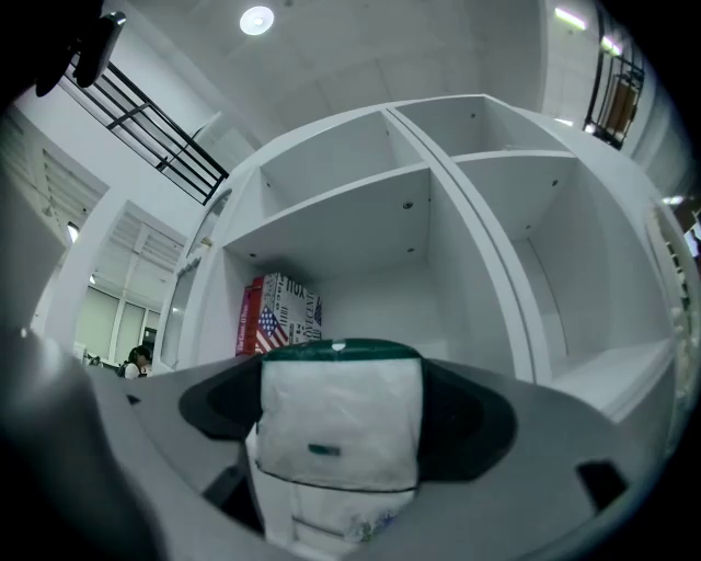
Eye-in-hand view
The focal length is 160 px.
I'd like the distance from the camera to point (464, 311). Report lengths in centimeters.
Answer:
17.7 centimeters
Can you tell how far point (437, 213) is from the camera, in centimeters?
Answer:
20.4 centimeters
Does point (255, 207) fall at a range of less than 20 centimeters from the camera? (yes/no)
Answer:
no
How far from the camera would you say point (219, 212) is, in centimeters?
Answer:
41.2 centimeters
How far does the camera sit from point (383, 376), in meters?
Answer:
0.061 meters
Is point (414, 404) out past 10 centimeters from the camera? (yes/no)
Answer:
no
